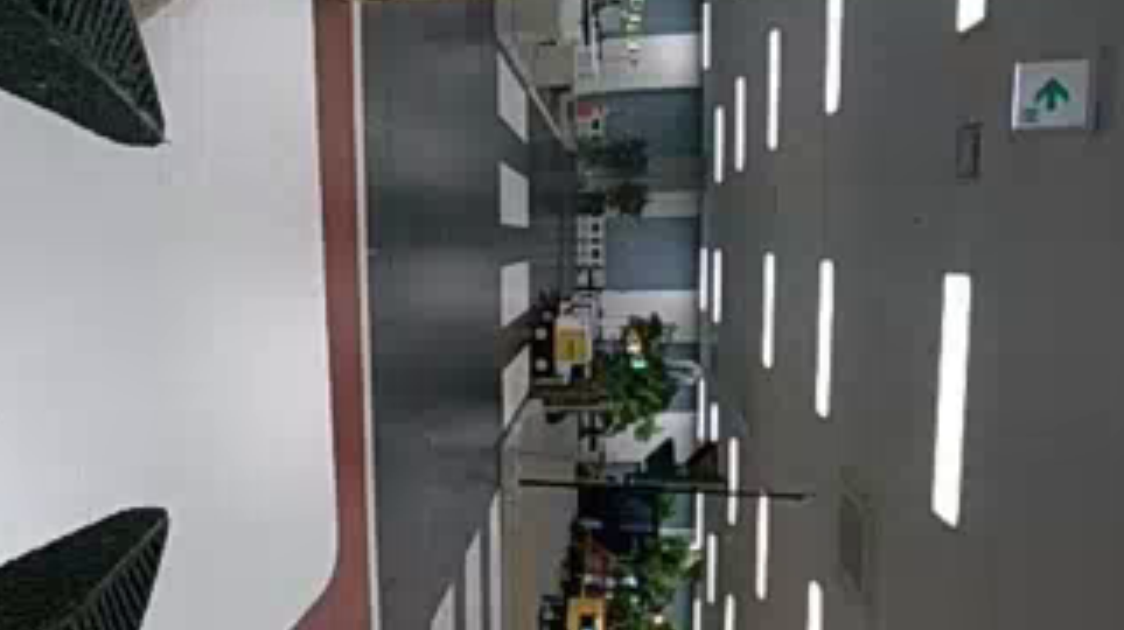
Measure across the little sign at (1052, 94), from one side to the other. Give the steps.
Actual size ≈ 21.9 cm
Opposite edges: (1052, 64), (1052, 127)
Size in pixels = 127 - 64 = 63 px
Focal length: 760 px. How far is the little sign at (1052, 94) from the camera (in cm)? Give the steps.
Depth = focal length * actual size / size in pixels = 760 * 21.9 / 63 = 264.2 cm
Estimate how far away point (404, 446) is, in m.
3.862
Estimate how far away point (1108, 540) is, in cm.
261.3
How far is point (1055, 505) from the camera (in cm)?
291.3
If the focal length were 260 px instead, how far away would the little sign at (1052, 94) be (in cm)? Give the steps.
Depth = focal length * actual size / size in pixels = 260 * 21.9 / 63 = 90.4 cm
